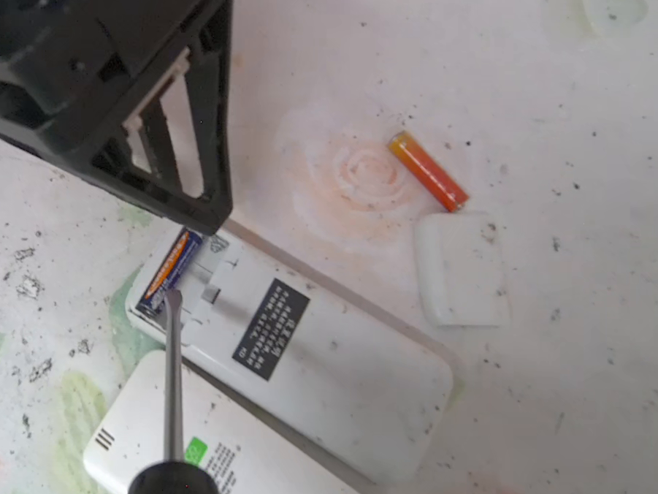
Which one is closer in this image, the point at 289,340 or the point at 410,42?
the point at 289,340

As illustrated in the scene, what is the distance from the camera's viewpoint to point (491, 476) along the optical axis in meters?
0.231

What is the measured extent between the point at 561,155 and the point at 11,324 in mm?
274

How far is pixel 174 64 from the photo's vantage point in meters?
0.123

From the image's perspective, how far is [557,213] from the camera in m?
0.276

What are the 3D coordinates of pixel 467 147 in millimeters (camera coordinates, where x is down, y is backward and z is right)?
(-44, -276, 61)

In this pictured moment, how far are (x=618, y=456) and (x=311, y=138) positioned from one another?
0.181 m

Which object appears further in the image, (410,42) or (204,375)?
(410,42)

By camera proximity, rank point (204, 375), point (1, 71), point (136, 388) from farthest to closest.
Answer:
point (204, 375) → point (136, 388) → point (1, 71)

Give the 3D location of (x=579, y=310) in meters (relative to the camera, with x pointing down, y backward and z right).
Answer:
(0.028, -0.264, 0.104)

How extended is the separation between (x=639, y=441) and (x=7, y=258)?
0.935 ft

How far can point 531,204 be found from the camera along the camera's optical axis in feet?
0.900

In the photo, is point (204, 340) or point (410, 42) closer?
point (204, 340)

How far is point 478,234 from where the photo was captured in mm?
257

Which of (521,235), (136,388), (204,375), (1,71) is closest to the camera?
(1,71)

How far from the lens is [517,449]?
237 millimetres

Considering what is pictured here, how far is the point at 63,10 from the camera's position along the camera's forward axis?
0.086 m

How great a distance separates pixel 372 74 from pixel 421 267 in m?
0.098

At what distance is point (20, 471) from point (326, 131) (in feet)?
0.677

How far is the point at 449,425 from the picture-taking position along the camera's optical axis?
9.14 inches

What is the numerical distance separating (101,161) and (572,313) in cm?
21.9

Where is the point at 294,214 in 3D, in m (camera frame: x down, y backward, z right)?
(-0.014, -0.242, -0.019)

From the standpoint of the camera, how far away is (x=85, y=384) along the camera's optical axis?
194mm
